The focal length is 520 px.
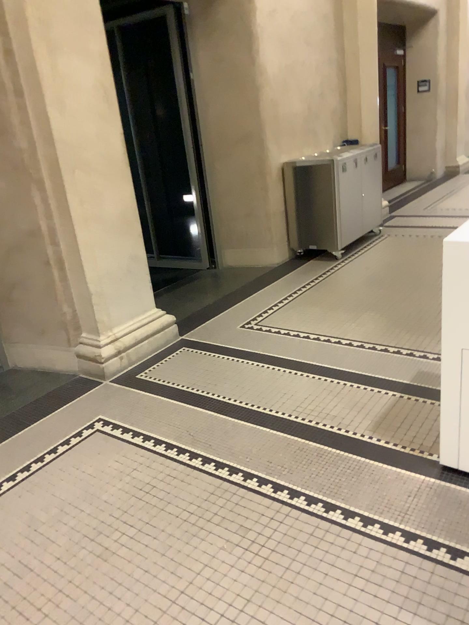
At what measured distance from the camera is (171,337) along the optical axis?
379 centimetres

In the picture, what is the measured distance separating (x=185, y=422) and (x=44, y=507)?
0.81 meters

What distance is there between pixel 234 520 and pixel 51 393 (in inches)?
67.9

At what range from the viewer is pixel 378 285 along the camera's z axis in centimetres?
433

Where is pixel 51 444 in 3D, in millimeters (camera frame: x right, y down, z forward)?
(-949, 723, 2701)

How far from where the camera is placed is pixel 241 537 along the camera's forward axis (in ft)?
6.43

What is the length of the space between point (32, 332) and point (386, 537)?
104 inches

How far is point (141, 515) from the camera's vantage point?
2133 mm

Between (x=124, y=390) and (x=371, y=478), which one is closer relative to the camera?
(x=371, y=478)

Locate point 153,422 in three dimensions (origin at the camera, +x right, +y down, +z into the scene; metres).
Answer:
(-0.43, 0.63, 2.81)

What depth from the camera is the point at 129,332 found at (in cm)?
357

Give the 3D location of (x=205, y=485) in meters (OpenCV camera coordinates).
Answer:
(-0.12, 0.79, 2.26)

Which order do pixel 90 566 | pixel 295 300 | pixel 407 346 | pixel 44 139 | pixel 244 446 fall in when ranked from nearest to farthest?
pixel 90 566, pixel 244 446, pixel 44 139, pixel 407 346, pixel 295 300

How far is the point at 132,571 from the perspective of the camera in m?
1.87

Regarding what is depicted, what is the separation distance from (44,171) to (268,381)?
1814mm

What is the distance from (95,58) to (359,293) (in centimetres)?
257

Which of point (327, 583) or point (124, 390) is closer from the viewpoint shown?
point (327, 583)

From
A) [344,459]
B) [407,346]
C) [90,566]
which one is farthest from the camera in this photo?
[407,346]

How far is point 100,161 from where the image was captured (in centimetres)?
325

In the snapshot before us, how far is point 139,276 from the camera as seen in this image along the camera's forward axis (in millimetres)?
3676

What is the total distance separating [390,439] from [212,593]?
1087mm

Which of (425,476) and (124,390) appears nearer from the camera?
(425,476)

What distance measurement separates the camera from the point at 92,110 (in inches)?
124
